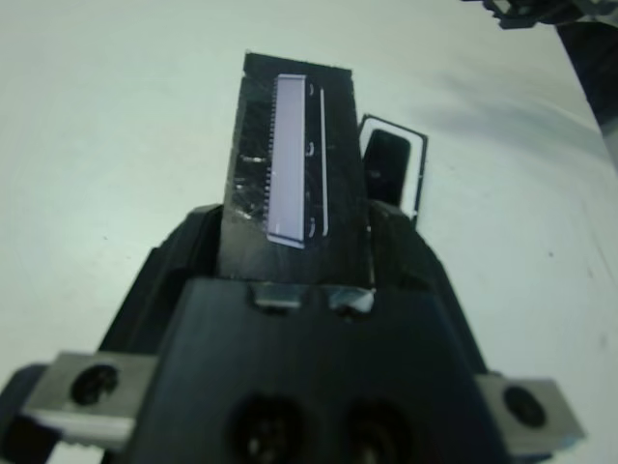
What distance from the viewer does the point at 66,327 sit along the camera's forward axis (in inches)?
5.22

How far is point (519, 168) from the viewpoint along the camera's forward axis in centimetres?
25.8

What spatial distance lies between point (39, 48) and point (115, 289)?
0.799 ft

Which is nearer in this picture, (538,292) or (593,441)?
(593,441)

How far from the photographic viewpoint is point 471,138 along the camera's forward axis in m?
0.27

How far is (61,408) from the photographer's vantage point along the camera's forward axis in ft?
0.15

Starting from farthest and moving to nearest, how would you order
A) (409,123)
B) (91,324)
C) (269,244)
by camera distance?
(409,123), (91,324), (269,244)

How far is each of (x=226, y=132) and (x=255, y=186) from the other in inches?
5.67

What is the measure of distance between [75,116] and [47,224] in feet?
0.31

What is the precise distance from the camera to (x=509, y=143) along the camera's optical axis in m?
0.28

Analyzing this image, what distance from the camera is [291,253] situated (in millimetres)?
89

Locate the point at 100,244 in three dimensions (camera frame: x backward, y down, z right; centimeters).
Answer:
(-15.7, 0.6, -10.7)

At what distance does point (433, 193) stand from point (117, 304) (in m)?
0.22

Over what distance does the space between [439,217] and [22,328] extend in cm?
25.0

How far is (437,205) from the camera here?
0.21 m

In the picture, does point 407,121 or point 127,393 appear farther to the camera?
point 407,121

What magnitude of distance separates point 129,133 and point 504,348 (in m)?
0.28

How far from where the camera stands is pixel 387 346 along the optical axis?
49mm

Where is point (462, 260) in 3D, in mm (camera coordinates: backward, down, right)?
(-189, 18, 111)

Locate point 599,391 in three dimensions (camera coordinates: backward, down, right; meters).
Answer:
(-0.160, 0.094, 0.182)

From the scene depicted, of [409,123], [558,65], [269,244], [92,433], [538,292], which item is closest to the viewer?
[92,433]

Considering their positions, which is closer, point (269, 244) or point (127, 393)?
point (127, 393)

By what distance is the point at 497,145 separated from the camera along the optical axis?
0.27 m
